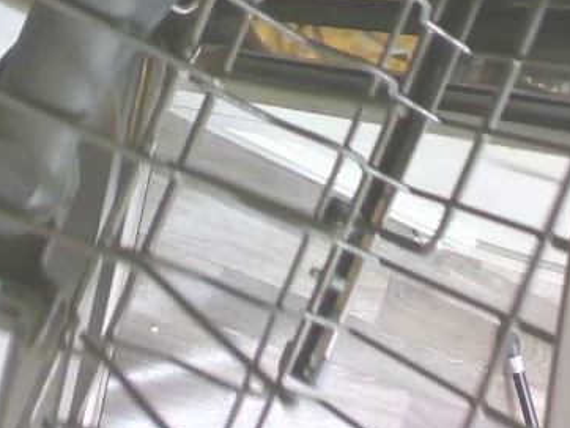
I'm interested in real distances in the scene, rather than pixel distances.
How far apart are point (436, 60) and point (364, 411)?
37.64 inches

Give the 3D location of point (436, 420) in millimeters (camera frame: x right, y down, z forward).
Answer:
(221, 302, 1367)

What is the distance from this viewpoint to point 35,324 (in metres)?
0.291

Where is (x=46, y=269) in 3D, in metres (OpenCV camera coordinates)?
(-0.075, 0.018, 0.301)

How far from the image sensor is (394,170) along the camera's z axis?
0.398m

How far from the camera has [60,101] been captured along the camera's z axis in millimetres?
291

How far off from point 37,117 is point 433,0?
0.185 metres

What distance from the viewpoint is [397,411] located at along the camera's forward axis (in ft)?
4.337

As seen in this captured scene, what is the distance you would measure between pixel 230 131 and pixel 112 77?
757 millimetres

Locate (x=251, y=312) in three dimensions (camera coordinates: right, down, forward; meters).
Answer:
(-0.041, 0.119, 1.137)

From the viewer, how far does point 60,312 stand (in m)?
0.294

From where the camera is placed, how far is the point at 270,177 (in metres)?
1.107

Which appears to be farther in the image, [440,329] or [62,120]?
[440,329]

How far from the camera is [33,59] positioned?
0.291 metres

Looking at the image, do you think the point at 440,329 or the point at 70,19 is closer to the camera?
the point at 70,19

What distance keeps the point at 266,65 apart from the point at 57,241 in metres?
0.345

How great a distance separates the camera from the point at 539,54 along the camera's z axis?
40.3 cm

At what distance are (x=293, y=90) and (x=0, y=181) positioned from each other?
327mm

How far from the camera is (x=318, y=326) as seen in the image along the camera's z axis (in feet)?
1.350

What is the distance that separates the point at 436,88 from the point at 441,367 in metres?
1.005
